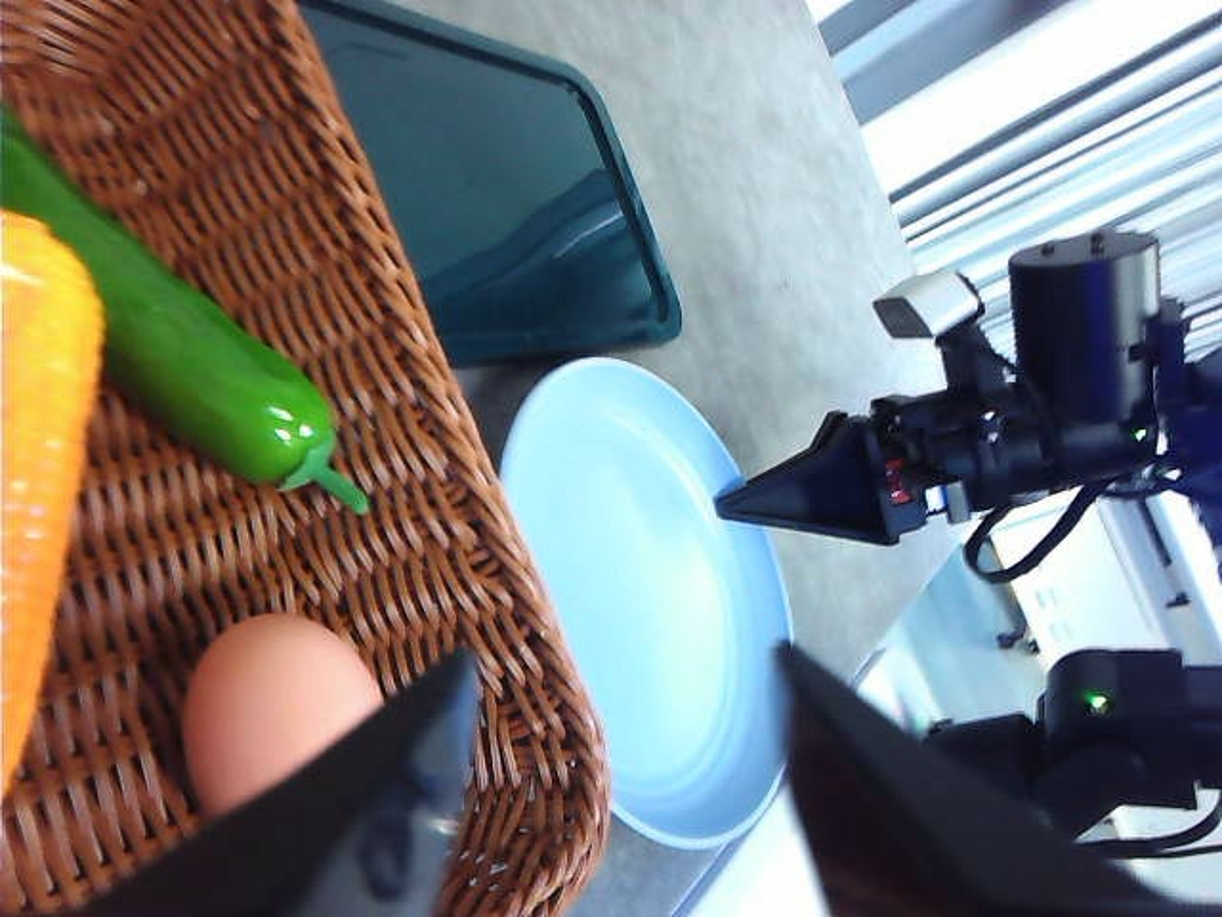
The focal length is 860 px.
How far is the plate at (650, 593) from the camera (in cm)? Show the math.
Real size ≈ 20.5 cm
Edge pixels: (586, 359), (744, 832)
Size in pixels = sqrt((744 - 586)^2 + (832 - 359)^2) = 499 px
Distance from the camera = focal length * real size / size in pixels = 860 * 20.5 / 499 = 35.3 cm
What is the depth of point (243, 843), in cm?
7.6
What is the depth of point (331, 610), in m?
0.248
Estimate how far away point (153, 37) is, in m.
0.249
